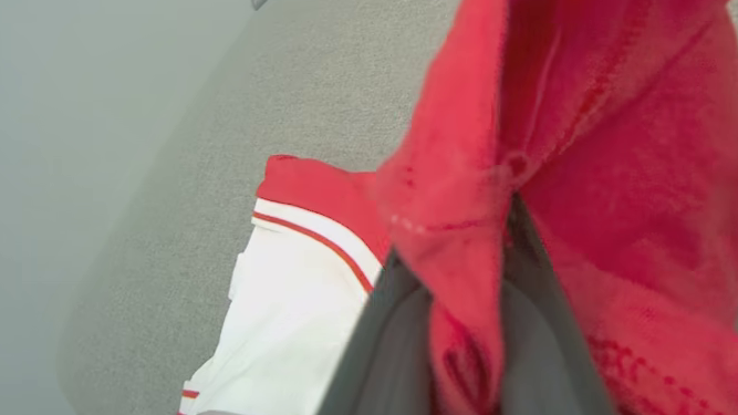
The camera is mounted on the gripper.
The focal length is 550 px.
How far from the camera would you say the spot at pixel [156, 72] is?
98.9 centimetres

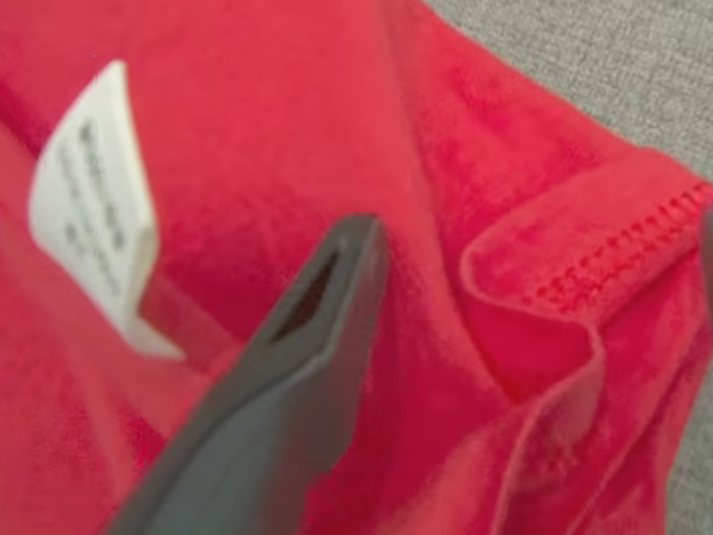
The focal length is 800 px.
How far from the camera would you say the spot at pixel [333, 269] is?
9.7 centimetres

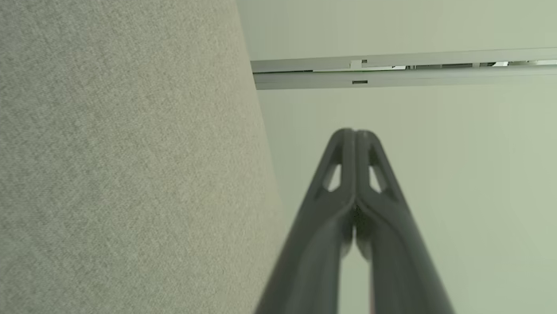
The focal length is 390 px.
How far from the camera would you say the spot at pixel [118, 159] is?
24.1 centimetres

